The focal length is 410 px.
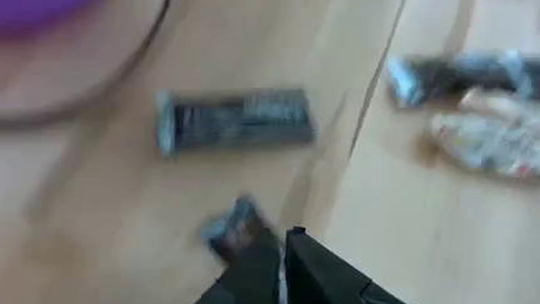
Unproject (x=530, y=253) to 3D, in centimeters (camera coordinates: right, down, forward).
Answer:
(13.1, 5.1, 20.8)

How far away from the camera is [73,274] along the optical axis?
0.547 ft

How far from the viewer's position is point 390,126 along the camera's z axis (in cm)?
22.9

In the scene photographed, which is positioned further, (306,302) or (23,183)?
(23,183)

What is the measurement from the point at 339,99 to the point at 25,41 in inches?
6.87

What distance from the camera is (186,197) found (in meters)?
0.191

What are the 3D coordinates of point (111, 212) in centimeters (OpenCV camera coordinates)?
(-7.3, 2.8, 18.2)

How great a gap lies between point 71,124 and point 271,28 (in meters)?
0.127

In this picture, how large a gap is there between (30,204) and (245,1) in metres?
0.167

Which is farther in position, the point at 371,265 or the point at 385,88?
the point at 385,88

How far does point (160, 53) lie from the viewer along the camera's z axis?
0.740 feet

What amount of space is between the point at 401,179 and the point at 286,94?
0.246ft

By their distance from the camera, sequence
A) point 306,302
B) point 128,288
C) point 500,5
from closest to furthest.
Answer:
point 306,302, point 128,288, point 500,5

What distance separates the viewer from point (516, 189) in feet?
0.736

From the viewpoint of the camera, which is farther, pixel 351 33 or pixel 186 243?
pixel 351 33

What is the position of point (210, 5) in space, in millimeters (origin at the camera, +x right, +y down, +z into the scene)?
(-36, -88, 247)

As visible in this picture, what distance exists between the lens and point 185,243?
0.181 meters

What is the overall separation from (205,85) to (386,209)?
0.377 feet

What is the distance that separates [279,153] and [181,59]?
77 millimetres

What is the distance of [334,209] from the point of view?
0.660ft

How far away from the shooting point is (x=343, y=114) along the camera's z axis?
22.7 cm

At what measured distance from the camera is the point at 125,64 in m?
0.218

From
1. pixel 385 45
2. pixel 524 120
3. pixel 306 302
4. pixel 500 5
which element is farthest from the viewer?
pixel 500 5
